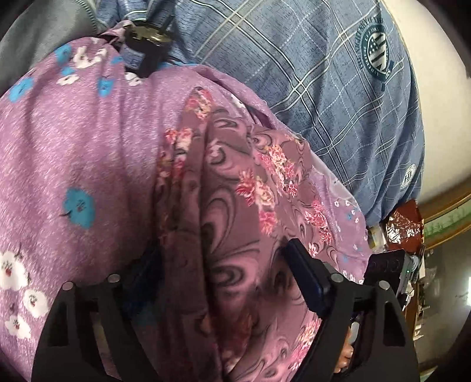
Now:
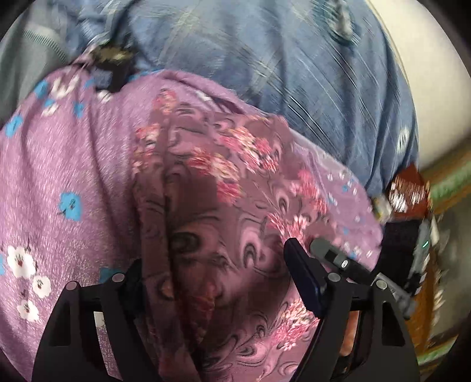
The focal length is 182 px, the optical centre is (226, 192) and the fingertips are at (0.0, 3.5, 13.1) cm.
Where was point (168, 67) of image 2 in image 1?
[204, 63]
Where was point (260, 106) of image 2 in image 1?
[288, 123]
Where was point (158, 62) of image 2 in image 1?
[196, 55]
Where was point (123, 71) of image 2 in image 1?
[157, 56]
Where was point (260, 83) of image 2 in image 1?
[293, 99]
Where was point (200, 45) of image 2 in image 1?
[242, 48]
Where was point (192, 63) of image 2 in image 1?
[231, 64]
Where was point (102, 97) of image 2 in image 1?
[129, 79]
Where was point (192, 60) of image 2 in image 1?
[231, 62]
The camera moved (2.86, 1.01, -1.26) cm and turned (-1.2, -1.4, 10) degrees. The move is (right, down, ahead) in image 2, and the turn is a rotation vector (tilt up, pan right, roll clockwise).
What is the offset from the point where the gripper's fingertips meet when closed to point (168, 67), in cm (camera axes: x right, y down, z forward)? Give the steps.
Match in image 1: (204, 63)
Lens distortion: too large to triangulate
Depth by eye ~ 21.5 cm
Right of the camera ~ -8.7 cm
Down from the camera ~ -18.7 cm
From the fingertips = (right, down, depth) - fingertips = (-8.7, -18.7, 21.5) - (0.0, 3.5, 13.1) = (-8.7, -22.2, 8.4) cm
If I closed now, would that point be between the fingertips? no
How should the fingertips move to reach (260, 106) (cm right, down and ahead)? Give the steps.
Match in image 1: (288, 123)
Lens distortion: small
With the camera's turn undone = (288, 123) rotated by (1.2, 1.4, -10) degrees = (280, 108)
Disparity in x = 280 - 260 = 20 px
Pixels from centre = 280 - 226 = 54 px
Depth = (focal length * move right - pixels from centre * move ahead) / disparity = (182 * 2.86 - 54 * (-1.26)) / 20 = (520.52 - (-68.04)) / 20 = 588.56 / 20 = 29.4 cm
Right of the camera ~ 6.0 cm
Down from the camera ~ -15.4 cm
From the fingertips = (right, down, depth) - fingertips = (6.0, -15.4, 29.4) - (0.0, 3.5, 13.1) = (6.0, -18.9, 16.3) cm
If I closed now, would that point be between the fingertips? no
